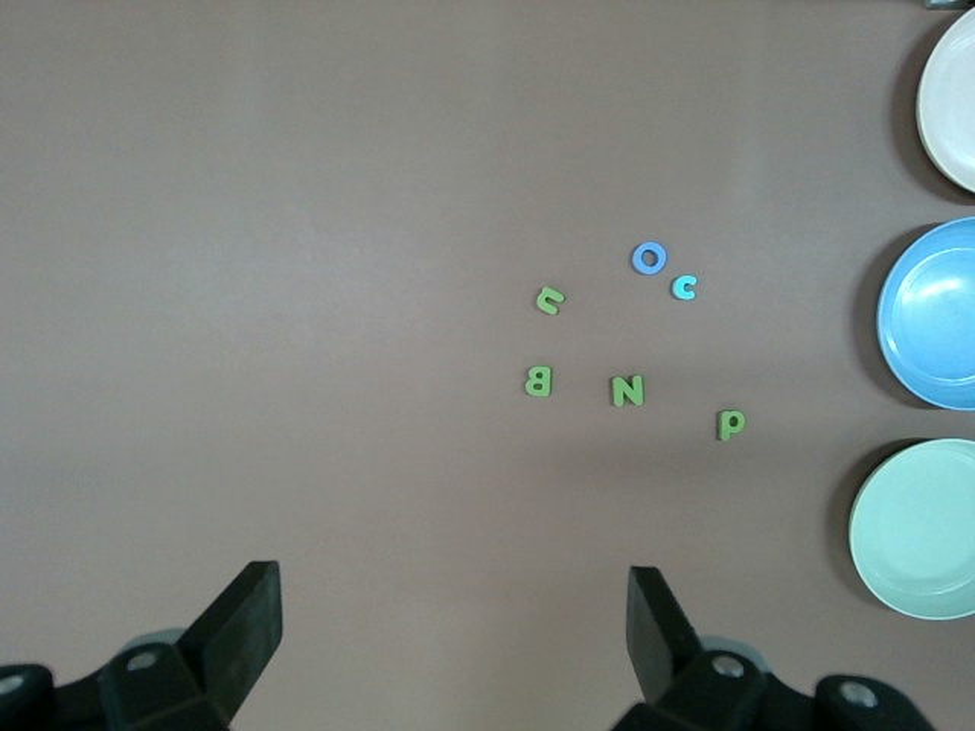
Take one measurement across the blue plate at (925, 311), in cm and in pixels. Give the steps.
Real size: about 17.4 cm
Edges: (926, 233), (926, 401)
Apparent size = 401 - 233 = 168 px
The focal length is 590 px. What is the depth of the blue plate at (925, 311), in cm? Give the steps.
Depth = focal length * real size / apparent size = 590 * 17.4 / 168 = 61.1 cm
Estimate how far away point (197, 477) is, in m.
0.64
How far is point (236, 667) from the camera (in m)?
0.12
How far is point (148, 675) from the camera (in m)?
0.10
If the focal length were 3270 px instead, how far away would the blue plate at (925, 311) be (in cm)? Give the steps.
Depth = focal length * real size / apparent size = 3270 * 17.4 / 168 = 338.7 cm
